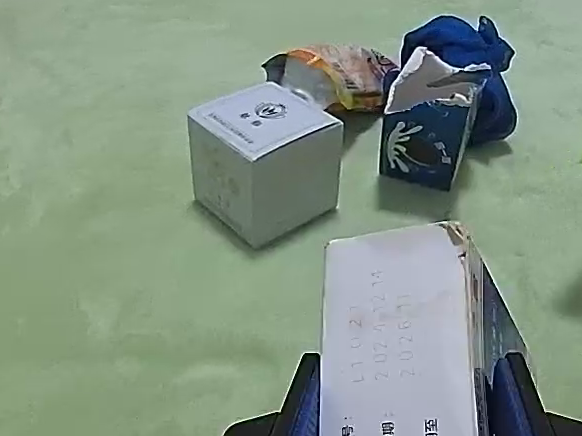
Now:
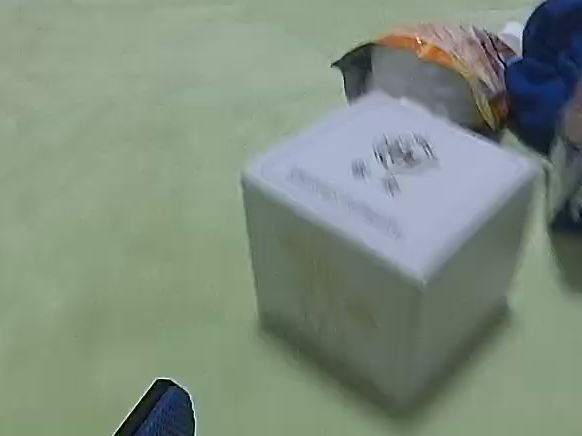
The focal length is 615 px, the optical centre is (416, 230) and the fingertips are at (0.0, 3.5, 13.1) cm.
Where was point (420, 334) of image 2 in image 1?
[256, 193]
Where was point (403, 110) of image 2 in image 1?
[281, 92]
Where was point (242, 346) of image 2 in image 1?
[179, 213]
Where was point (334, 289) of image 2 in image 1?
[222, 174]
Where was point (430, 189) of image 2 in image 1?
[274, 126]
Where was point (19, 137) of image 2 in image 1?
[61, 98]
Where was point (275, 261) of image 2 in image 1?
[200, 164]
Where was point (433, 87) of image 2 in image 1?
[316, 83]
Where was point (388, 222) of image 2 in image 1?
[247, 138]
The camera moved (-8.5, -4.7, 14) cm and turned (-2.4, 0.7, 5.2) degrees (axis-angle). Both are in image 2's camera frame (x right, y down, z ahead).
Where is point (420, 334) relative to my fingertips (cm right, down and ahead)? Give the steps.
In image 1: (256, 193)
Lens distortion: small
Corrected for the turn = (256, 193) rotated by (2.4, -0.7, -5.2) degrees = (244, 182)
Parallax in x = 244 - 420 = -176 px
Pixels from centre = 244 - 416 = -172 px
Depth = (focal length × move right - pixels from centre × move ahead) / parallax = (615 × (-8.5) - (-172) × 14) / (-176) = (-5227.5 - (-2408)) / (-176) = -2819.5 / (-176) = 16.0 cm
Right of the camera = (x - centre x) × depth / focal length = (420 - 416) × 16.0 / 615 = 0.1 cm
Down from the camera = (y - centre y) × depth / focal length = (334 - 230) × 16.0 / 615 = 2.7 cm
From the fingertips = (right, down, depth) - fingertips = (0.1, 2.7, 16.0) - (0.0, 3.5, 13.1) = (0.1, -0.8, 2.9) cm
Would closing now pinch that exact spot? no
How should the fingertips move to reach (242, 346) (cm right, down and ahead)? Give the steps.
In image 1: (179, 213)
Lens distortion: noticeable, but triangulation still works here
Corrected for the turn = (179, 213) rotated by (2.4, -0.7, -5.2) degrees = (168, 209)
Parallax in y = 209 - 346 = -137 px
Pixels from centre = 209 - 230 = -21 px
Depth = (focal length × move down - pixels from centre × move ahead) / parallax = (615 × (-4.7) - (-21) × 14) / (-137) = (-2890.5 - (-294)) / (-137) = -2596.5 / (-137) = 19.0 cm
Right of the camera ≈ -5.6 cm
Down from the camera ≈ 3.7 cm
From the fingertips = (right, down, depth) - fingertips = (-5.6, 3.7, 19.0) - (0.0, 3.5, 13.1) = (-5.6, 0.2, 5.9) cm
Would closing now pinch that exact spot? no
